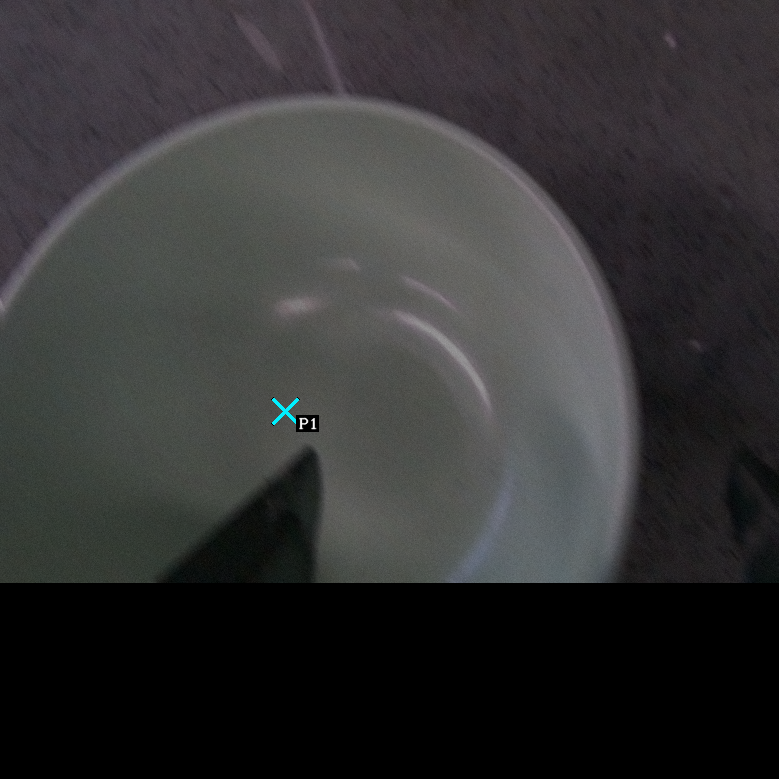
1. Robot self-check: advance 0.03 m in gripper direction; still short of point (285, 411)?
yes
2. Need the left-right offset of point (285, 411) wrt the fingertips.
I'd say 0.057 m left.
